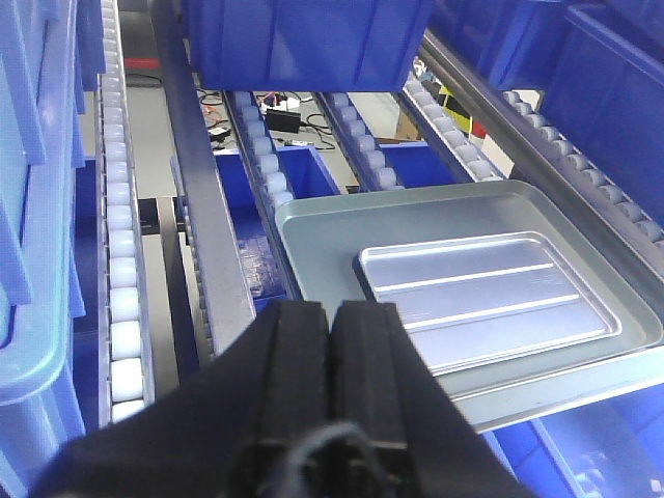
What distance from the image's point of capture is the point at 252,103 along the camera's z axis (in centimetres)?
69.8

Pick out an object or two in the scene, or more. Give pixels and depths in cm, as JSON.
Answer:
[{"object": "silver tray", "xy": [488, 301], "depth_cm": 48.0}]

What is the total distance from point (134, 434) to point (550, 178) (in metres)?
0.68

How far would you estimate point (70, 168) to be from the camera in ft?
1.06

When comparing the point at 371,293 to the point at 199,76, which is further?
the point at 199,76

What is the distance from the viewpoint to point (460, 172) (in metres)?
0.70

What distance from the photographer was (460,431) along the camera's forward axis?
7.4cm

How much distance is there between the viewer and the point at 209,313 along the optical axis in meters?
0.40

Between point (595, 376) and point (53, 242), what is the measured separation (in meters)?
0.41

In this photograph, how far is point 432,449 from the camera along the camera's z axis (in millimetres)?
69

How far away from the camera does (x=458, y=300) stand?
0.48m

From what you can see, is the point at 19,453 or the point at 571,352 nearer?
the point at 19,453

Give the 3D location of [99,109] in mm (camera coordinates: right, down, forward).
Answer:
(-266, -140, 625)

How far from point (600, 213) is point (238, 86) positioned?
0.47m

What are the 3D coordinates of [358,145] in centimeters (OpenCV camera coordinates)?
(5.1, -10.7, 68.5)

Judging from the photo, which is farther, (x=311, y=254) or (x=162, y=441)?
(x=311, y=254)

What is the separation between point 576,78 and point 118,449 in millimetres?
798

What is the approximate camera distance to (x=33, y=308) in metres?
0.24
